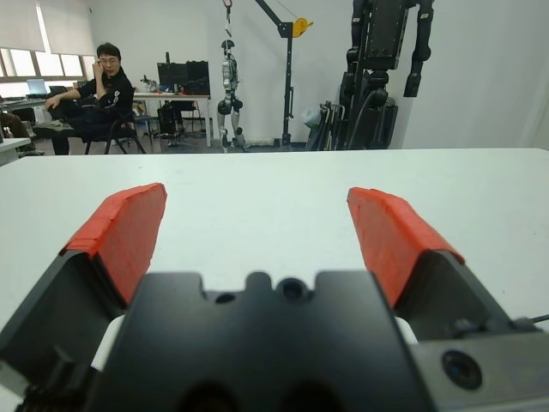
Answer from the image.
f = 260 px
### Depth estimate for the point at (x=19, y=236), please. Measure in cm.
~32.0cm

### The point at (x=501, y=39) is how far from the camera in cm?
~175.3cm

### I'd like the distance from the camera to the point at (x=323, y=228). Measure in cm.
~35.4cm

### Camera-to-point at (x=111, y=25) range in cm?
~387.1cm

### the depth at the point at (x=480, y=236) in cm?
~33.9cm

### Which is nearest the camera out of the point at (x=167, y=250) and the point at (x=231, y=166)?
The point at (x=167, y=250)

